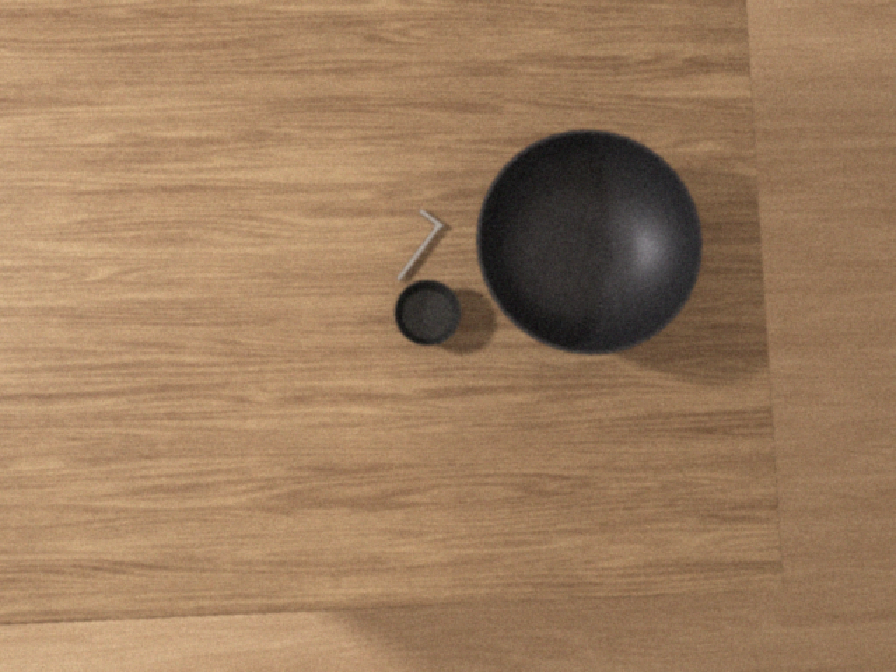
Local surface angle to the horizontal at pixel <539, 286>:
10 degrees
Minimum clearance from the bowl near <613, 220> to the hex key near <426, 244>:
5 centimetres
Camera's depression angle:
85 degrees
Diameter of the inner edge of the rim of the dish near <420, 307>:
5 centimetres
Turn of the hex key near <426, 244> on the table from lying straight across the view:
54 degrees
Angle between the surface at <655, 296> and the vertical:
33 degrees
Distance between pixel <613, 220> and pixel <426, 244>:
16 centimetres
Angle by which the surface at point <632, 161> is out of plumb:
21 degrees
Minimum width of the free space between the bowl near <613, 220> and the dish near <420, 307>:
3 centimetres
